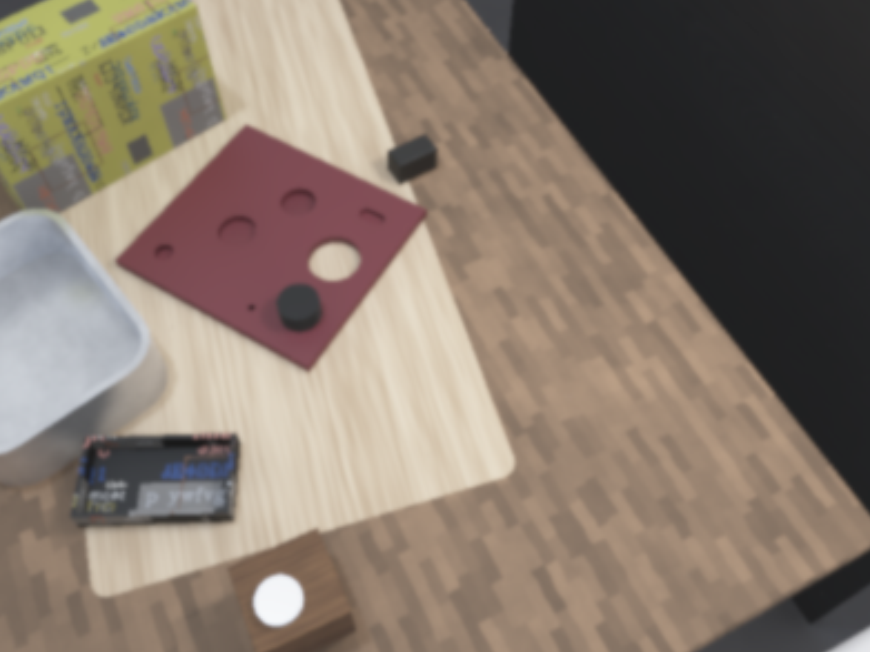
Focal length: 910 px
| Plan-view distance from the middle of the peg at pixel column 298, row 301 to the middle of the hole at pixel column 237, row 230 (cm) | 11.0 cm |
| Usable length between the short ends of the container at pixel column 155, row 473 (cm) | 10.9 cm |
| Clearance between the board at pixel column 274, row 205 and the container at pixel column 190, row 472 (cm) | 7.9 cm |
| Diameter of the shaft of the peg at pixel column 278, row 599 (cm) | 3.1 cm |
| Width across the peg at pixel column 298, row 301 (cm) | 3.7 cm |
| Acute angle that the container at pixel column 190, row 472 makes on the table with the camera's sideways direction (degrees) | 2 degrees |
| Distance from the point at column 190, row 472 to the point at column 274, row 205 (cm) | 26.1 cm |
